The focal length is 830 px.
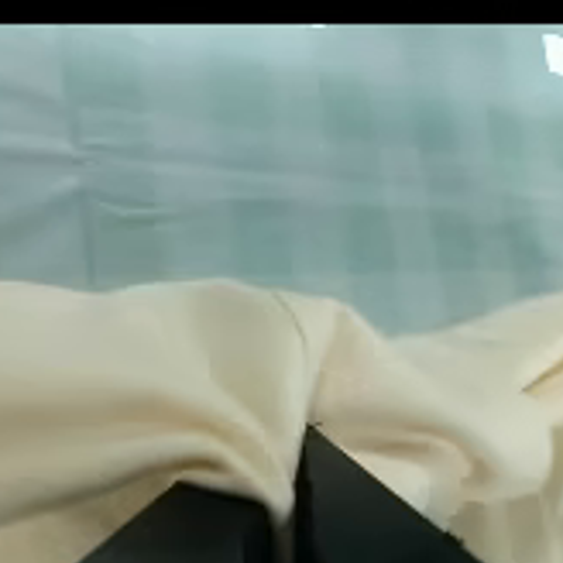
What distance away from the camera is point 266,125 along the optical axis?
17.21 inches

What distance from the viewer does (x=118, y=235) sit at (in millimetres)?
370

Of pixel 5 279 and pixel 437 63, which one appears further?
pixel 437 63

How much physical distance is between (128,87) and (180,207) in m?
0.060

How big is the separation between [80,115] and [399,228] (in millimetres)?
199

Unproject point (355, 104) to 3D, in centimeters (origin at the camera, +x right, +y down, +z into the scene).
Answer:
(4.3, -10.2, 48.0)

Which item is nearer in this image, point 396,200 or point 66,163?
point 66,163

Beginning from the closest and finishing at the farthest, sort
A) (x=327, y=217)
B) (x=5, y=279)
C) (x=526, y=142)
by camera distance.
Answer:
1. (x=5, y=279)
2. (x=327, y=217)
3. (x=526, y=142)

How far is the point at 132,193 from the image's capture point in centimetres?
37.8

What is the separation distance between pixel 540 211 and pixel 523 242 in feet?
0.115

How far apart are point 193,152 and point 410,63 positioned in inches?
7.16

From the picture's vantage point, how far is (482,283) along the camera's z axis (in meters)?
0.518

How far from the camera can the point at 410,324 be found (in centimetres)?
47.1

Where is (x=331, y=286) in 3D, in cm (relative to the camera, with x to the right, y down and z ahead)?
(2.7, 0.3, 44.0)

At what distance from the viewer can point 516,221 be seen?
55.3 cm

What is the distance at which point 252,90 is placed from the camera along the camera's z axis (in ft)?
1.429

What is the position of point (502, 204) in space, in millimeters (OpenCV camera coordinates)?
(147, -51, 548)

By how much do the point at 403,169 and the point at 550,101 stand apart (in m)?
0.177

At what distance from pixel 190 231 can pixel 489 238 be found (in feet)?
0.735

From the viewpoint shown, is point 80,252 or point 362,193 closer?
point 80,252

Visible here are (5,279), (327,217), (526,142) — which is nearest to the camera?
(5,279)

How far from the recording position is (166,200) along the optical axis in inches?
15.32

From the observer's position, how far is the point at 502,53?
58.1cm
